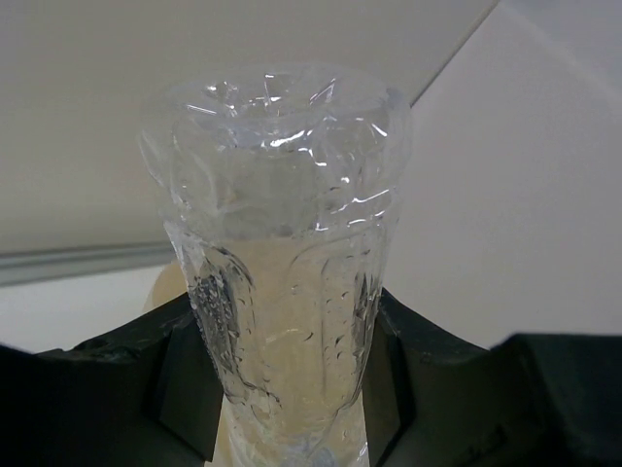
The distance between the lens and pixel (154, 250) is 62 cm.
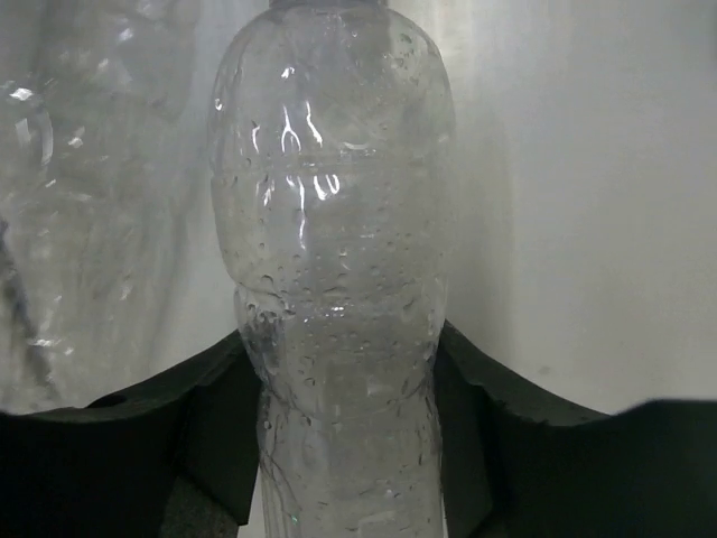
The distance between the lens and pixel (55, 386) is 18 cm.
